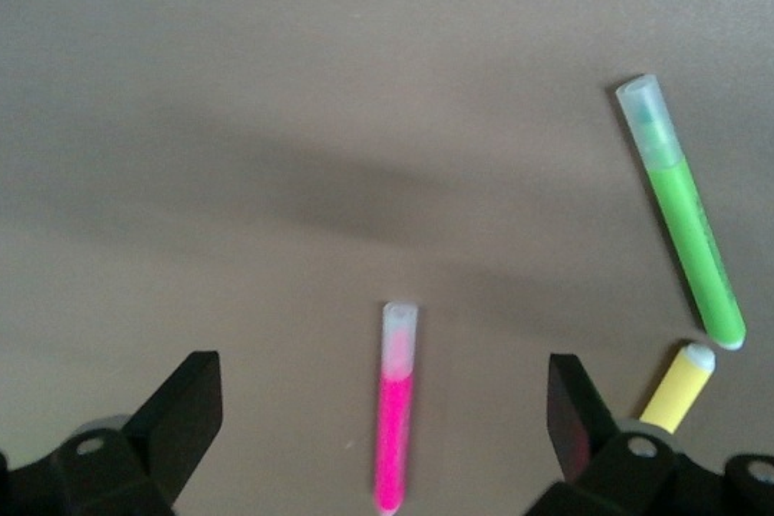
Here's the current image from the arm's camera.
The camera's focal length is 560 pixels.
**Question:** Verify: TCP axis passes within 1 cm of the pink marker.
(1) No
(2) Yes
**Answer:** 1

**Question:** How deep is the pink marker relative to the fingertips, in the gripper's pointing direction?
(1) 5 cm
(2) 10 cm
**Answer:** 2

